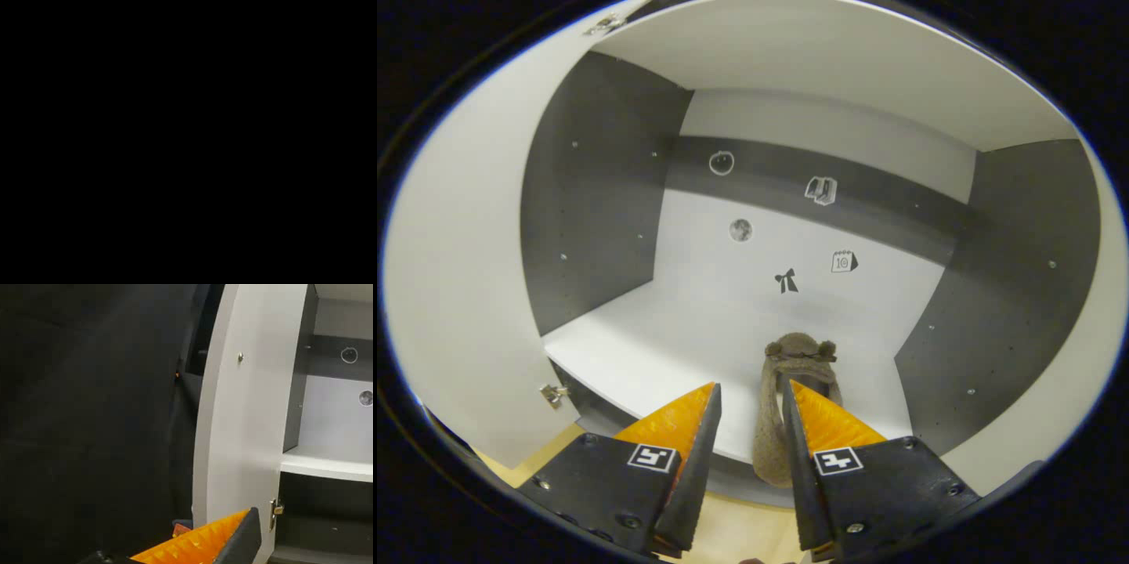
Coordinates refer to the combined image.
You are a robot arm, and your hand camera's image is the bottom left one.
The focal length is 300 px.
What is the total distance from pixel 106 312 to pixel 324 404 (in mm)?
742

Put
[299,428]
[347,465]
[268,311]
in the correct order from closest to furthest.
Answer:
[268,311], [347,465], [299,428]

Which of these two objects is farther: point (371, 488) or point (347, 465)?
point (371, 488)

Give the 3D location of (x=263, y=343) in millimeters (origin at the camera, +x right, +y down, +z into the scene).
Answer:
(86, -105, 316)

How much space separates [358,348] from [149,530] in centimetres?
103.9

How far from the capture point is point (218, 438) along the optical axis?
250 millimetres

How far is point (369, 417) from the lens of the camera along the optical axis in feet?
2.071

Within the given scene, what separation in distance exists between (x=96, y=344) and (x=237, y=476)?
738mm

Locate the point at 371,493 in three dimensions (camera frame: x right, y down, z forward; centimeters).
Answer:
(42.0, 20.8, 58.4)

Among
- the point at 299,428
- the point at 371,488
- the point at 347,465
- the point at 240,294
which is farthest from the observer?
the point at 299,428

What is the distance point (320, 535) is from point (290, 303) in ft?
1.651

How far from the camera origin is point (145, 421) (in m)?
1.071

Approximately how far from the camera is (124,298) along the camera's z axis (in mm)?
900

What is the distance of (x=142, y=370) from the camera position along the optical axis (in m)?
1.031

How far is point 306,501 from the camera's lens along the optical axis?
67.0 cm

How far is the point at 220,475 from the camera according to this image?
26.2 cm

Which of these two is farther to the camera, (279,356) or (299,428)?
(299,428)

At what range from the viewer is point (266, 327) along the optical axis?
31.5 cm

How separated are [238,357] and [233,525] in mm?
177

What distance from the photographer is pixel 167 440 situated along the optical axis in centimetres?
116.4

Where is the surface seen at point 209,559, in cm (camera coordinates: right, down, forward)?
(0.2, 6.4, 11.4)

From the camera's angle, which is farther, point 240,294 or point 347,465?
point 347,465

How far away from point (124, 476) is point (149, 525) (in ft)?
0.819
